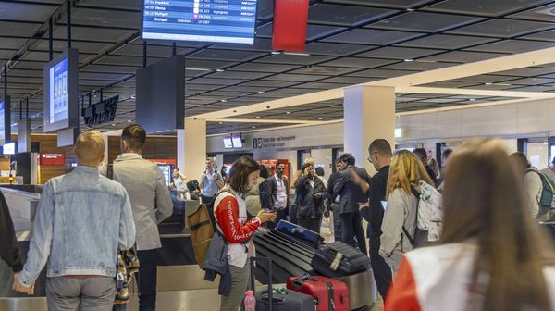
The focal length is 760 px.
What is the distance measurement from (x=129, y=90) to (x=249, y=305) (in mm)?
13388

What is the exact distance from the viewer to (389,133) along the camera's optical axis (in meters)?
16.0

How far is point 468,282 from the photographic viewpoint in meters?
1.57

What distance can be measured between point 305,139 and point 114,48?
16.7 m

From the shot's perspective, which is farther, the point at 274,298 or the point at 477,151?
the point at 274,298

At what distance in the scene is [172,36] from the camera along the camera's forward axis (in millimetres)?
6398

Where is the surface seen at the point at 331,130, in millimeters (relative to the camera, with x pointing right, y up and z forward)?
(1857, 873, 25999)

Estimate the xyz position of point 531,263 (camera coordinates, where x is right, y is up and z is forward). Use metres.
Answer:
(0.52, -0.22, 1.56)

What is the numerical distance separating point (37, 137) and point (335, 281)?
108 ft

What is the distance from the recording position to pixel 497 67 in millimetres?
13551

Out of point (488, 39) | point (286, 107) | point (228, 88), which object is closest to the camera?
point (488, 39)

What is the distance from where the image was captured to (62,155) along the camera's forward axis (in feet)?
117

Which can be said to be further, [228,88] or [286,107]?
[286,107]

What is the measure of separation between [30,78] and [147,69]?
26.1ft

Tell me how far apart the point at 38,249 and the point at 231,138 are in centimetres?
3034

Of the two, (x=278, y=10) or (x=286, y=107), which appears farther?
(x=286, y=107)

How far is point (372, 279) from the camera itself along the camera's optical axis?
27.0ft

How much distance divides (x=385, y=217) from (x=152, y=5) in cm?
257

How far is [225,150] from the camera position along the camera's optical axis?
35718 millimetres

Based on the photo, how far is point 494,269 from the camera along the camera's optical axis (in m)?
1.54

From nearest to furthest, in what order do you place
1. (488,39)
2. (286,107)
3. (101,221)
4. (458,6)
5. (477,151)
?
(477,151) < (101,221) < (458,6) < (488,39) < (286,107)

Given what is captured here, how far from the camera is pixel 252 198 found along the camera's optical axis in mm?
12995

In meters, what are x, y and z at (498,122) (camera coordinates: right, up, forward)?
(5.45, 0.81, 18.79)
